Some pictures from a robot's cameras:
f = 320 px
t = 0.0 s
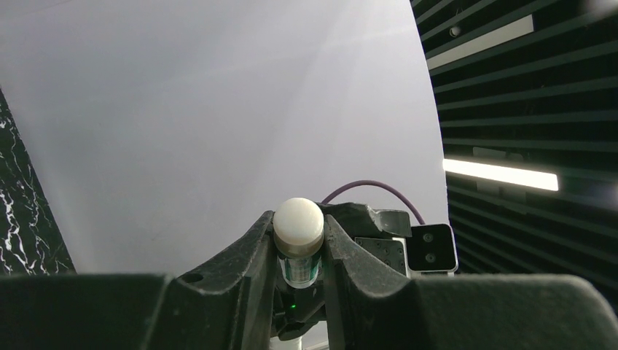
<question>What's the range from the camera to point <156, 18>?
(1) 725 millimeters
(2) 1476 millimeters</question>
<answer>1</answer>
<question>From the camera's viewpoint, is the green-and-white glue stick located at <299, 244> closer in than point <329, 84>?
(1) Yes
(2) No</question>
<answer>1</answer>
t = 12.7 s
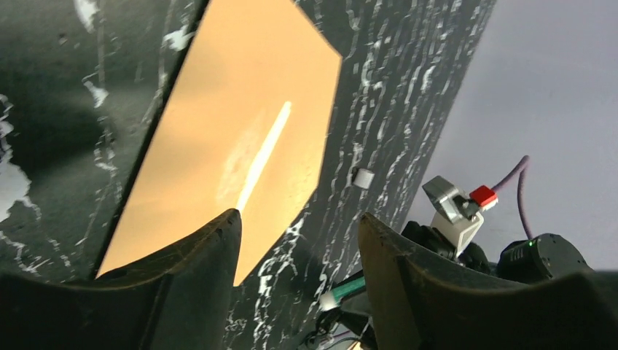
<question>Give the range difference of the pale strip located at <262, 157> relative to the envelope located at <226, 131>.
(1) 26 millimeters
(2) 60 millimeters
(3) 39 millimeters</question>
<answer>3</answer>
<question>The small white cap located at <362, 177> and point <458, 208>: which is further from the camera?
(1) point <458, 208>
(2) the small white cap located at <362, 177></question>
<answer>2</answer>
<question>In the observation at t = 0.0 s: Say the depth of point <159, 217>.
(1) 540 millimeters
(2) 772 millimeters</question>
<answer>2</answer>
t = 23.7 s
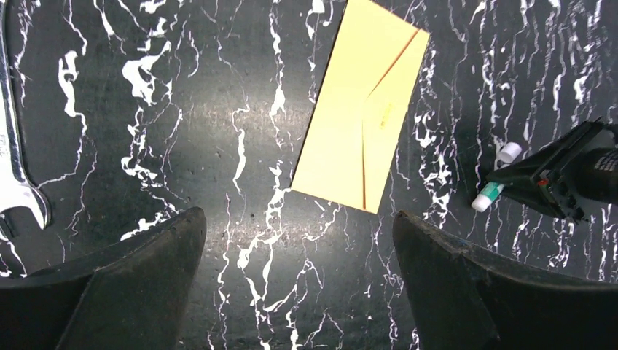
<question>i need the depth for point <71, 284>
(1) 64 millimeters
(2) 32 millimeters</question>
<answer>1</answer>
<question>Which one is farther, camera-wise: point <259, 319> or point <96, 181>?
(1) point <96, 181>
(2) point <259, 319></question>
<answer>2</answer>
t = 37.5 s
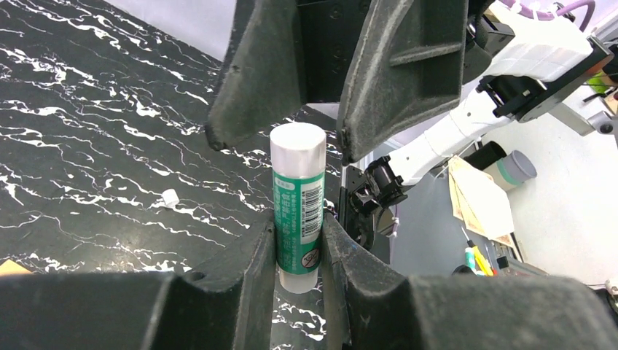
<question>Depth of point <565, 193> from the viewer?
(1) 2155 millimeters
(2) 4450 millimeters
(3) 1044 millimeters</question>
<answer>1</answer>
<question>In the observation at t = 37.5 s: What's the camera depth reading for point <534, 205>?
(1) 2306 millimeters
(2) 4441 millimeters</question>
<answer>1</answer>
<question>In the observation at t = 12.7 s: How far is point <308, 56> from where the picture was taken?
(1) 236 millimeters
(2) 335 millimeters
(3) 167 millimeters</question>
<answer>1</answer>
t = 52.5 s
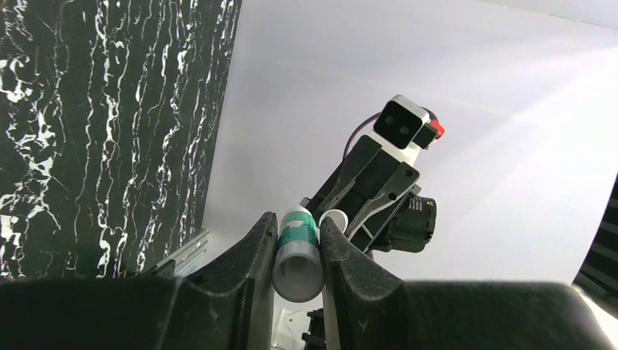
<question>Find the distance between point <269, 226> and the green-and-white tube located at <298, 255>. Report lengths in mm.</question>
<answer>16 millimeters.</answer>
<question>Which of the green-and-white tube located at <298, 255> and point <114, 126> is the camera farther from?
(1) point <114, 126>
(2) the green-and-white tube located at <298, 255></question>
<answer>1</answer>
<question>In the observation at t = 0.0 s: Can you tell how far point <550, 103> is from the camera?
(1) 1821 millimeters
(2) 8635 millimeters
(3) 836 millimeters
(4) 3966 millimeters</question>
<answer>1</answer>
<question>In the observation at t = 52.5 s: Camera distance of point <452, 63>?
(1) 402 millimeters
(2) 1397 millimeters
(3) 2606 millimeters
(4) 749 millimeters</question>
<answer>4</answer>
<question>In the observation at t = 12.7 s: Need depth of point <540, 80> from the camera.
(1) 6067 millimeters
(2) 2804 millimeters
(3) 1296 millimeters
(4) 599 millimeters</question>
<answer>4</answer>
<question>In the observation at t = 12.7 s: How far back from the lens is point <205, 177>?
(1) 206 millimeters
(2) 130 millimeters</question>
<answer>1</answer>
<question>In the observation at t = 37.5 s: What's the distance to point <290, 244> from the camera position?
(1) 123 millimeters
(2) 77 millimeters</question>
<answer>1</answer>
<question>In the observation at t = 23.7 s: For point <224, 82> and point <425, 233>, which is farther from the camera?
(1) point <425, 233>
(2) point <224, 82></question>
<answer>2</answer>
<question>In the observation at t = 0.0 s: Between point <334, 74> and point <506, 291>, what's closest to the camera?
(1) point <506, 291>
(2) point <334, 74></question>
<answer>1</answer>
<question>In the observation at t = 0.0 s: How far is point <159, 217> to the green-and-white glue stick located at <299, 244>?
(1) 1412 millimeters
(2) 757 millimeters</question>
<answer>2</answer>
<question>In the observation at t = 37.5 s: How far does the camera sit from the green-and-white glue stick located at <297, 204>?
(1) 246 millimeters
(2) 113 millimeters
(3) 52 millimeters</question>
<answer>2</answer>
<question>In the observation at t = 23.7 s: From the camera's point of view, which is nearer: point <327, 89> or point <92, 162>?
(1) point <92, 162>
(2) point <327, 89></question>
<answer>1</answer>
